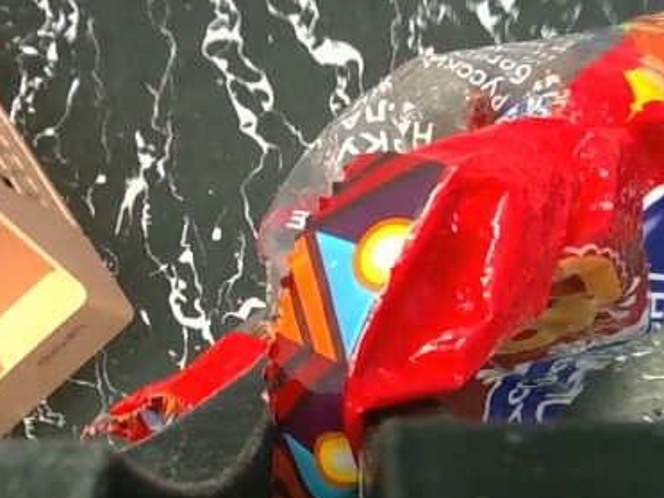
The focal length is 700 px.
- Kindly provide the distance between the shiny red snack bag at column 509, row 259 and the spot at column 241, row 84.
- Close to 348 mm.
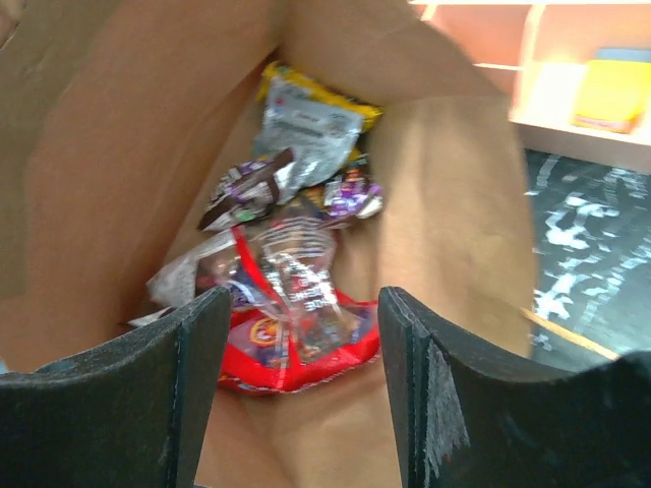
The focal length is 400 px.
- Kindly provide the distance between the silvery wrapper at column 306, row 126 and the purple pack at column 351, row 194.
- Close to 89 mm.
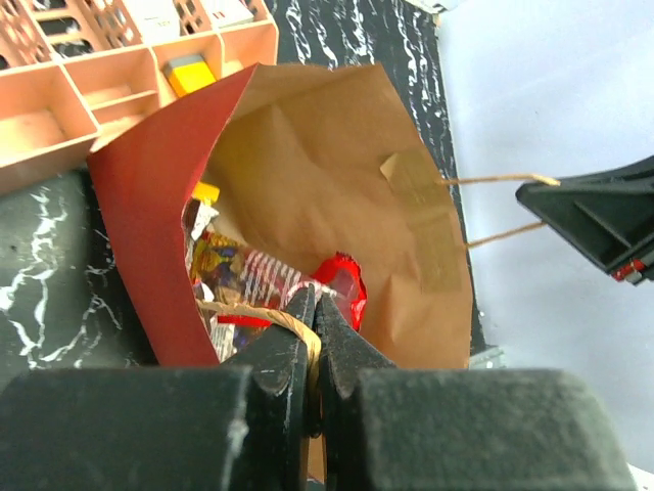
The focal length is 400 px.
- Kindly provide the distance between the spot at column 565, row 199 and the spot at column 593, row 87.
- Close to 546 mm.
